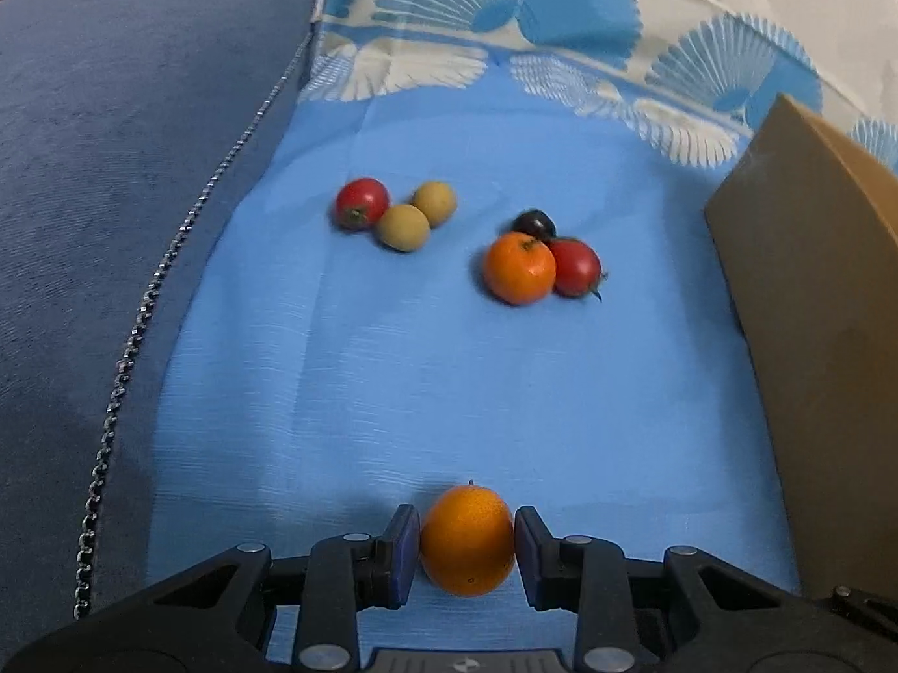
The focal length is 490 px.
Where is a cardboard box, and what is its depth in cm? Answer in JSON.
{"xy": [874, 330], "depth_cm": 18.5}
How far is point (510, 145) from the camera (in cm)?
33.0
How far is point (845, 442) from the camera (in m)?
0.200
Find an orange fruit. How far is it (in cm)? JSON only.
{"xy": [467, 548], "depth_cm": 14.8}
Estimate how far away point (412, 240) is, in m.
0.253
